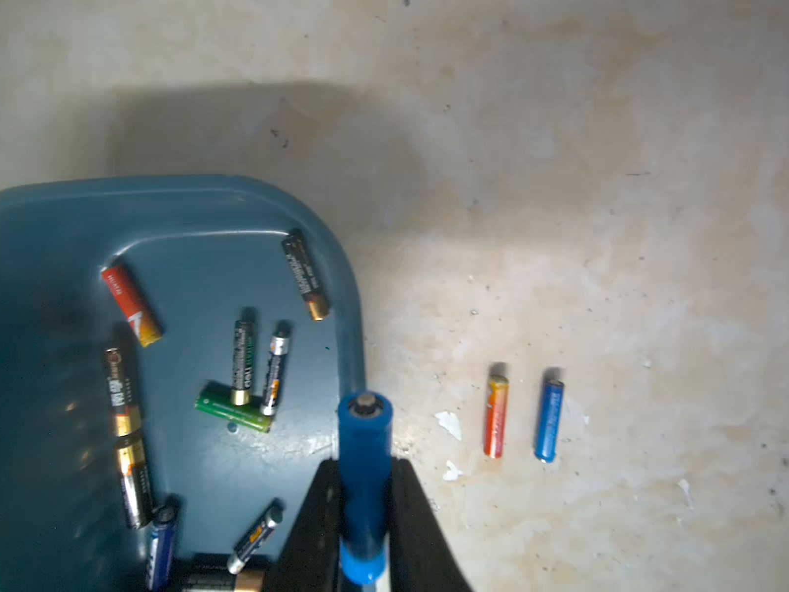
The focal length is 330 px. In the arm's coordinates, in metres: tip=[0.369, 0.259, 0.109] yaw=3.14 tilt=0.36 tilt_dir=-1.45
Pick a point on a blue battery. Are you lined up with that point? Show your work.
Blue battery: at (364, 425)
Going straight down, the gripper lands at: (351, 480)
Gap right in the image ≈ 0.004 m
Gap up in the image ≈ 0.023 m
Image right, in the arm's axes = (cos(yaw), sin(yaw)) = (cos(3.14), sin(3.14)) = (-1.000, 0.002)
Image up, in the arm's axes = (-sin(yaw), cos(yaw)) = (-0.002, -1.000)
Move = gap right × image right + gap up × image up = 0.004 × (-1.000, 0.002) + 0.023 × (-0.002, -1.000) = (-0.004, -0.023) m
Goal = tip + move = (0.369, 0.259) + (-0.004, -0.023) = (0.365, 0.236) m
Distance to move = √((-0.004)² + (-0.023)²) = 0.023 m
Lined up (within 0.02 m)? 0.023 ≥ 0.02, so no
